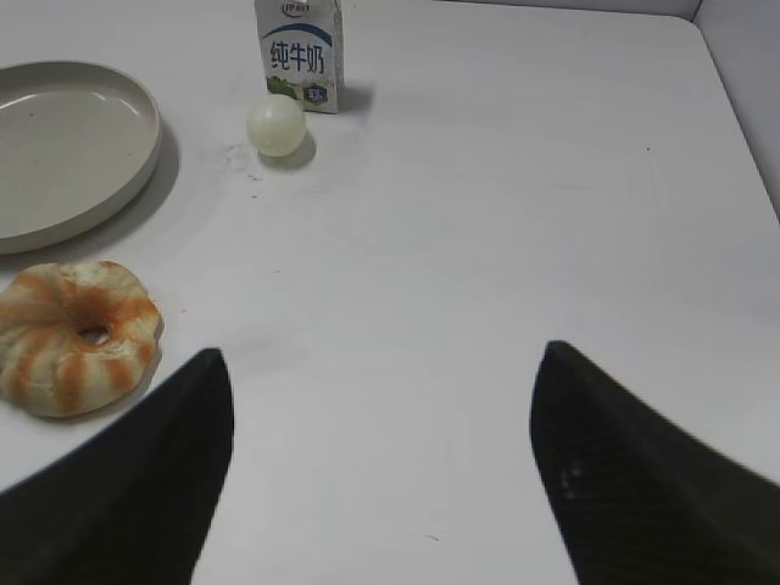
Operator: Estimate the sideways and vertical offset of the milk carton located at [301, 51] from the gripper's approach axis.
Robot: 58 mm to the left and 35 mm up
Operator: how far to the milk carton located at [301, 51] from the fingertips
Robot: 399 mm
